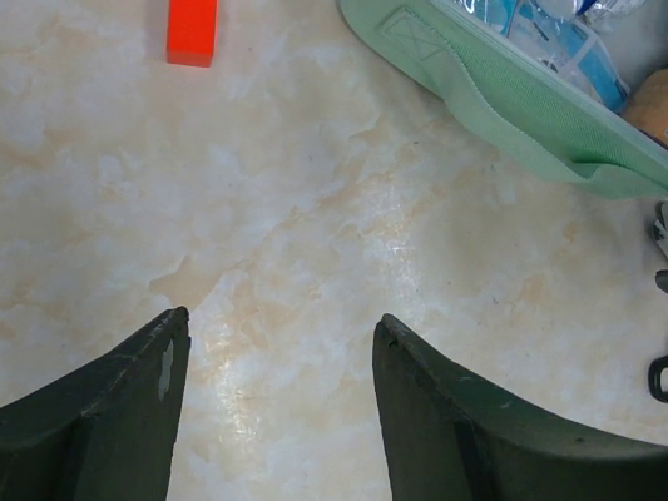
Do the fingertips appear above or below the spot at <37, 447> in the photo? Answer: above
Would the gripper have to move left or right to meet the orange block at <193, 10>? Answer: left
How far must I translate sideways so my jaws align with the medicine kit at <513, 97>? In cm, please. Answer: 12.6 to the right
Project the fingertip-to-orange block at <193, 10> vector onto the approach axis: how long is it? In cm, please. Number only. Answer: 20.5
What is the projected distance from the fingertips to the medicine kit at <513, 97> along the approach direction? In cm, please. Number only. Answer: 16.9
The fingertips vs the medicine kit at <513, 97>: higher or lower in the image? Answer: lower
